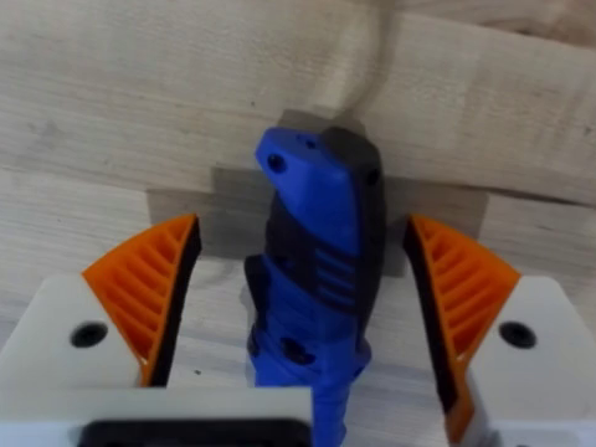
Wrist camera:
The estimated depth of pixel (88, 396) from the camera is 4 inches.
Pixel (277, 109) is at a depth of 7 inches.
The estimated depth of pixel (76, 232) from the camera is 9 inches.
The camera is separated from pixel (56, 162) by 8 inches.
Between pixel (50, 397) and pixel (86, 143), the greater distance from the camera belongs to pixel (86, 143).
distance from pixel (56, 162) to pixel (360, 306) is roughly 6 inches
